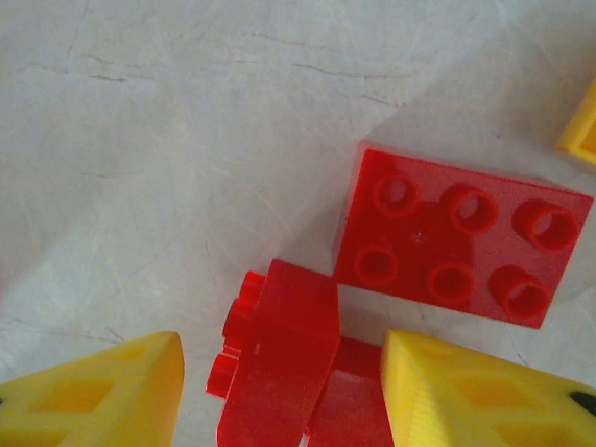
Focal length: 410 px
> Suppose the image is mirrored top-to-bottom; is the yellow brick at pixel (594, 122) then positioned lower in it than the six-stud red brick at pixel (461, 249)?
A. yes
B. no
A
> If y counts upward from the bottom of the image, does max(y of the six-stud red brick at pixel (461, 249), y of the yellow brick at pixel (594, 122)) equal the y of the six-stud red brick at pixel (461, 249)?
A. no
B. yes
A
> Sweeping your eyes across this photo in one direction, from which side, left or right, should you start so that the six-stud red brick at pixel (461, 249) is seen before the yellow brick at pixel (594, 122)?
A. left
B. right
A
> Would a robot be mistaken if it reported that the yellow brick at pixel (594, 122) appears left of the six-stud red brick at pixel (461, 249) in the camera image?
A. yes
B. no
A
